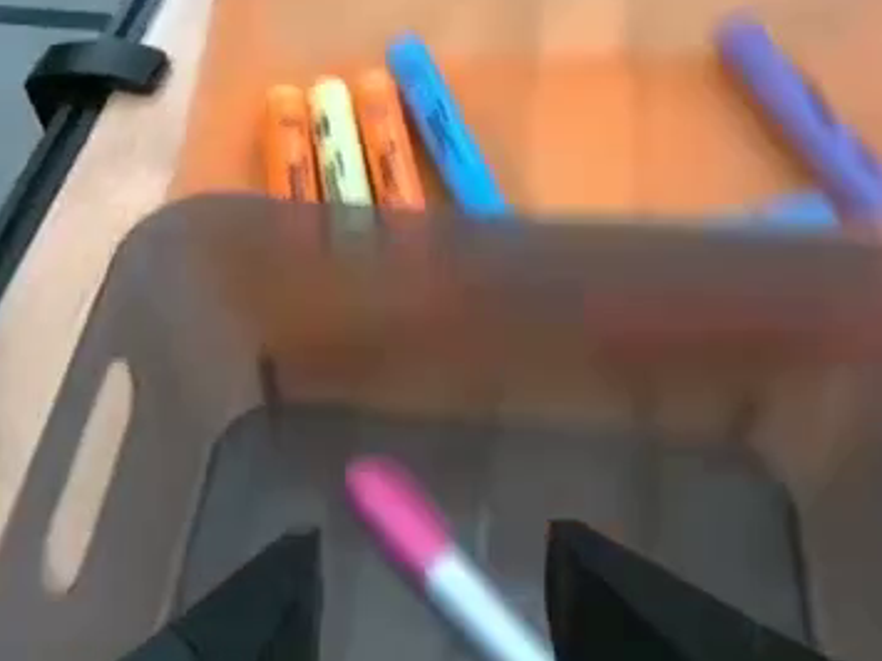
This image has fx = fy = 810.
Left/right direction to push the pink marker located at column 448, row 562 to the grey tray located at column 172, row 289: left.
Vertical direction in the photo, the grey tray located at column 172, row 289 to the pink marker located at column 448, row 562: down.
